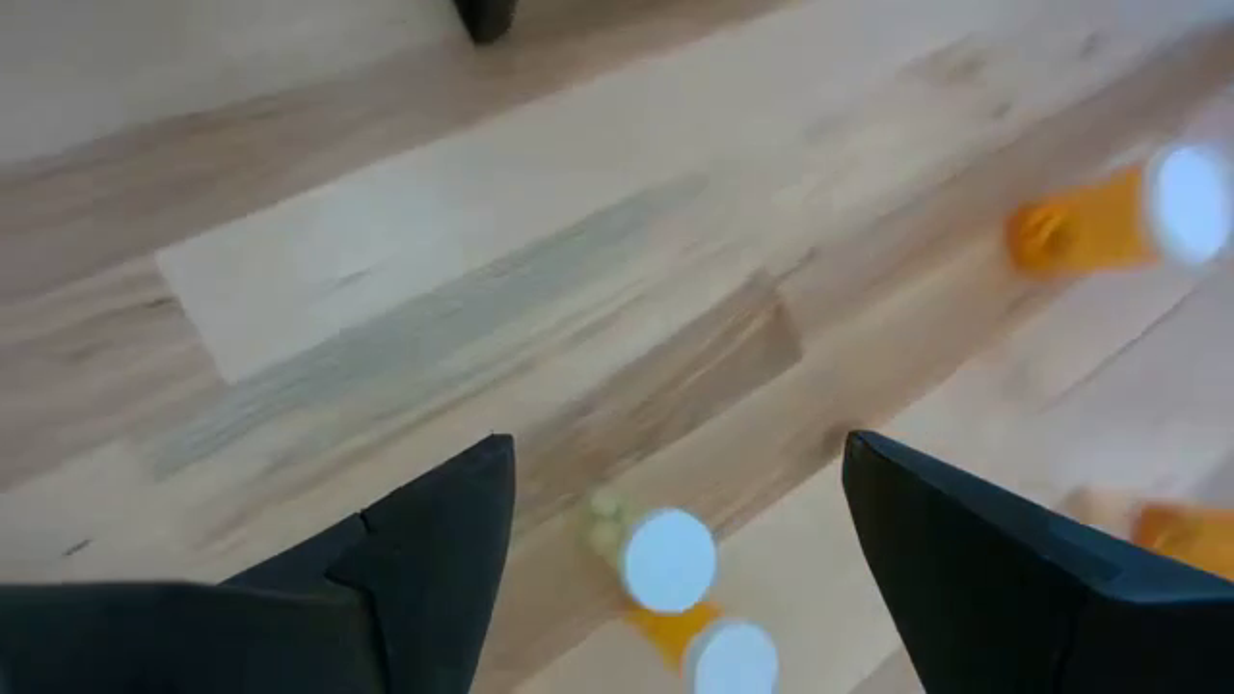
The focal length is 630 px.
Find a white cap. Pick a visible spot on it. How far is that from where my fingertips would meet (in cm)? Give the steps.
Where the fingertips would meet: at (681, 462), depth ~ 11.0 cm
White cap: at (670, 552), depth ~ 16.6 cm
Ahead = object depth - fingertip depth = 16.6 - 11.0 = 5.6 cm
Right of the fingertips ~ 0.2 cm
Down from the fingertips ~ 3.4 cm
Distance = sqrt(ahead**2 + right**2 + down**2) = sqrt(5.6**2 + 0.2**2 + 3.4**2) = 6.6 cm
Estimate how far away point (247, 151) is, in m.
0.184
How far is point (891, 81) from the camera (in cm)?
27.2
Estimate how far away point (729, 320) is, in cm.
24.0
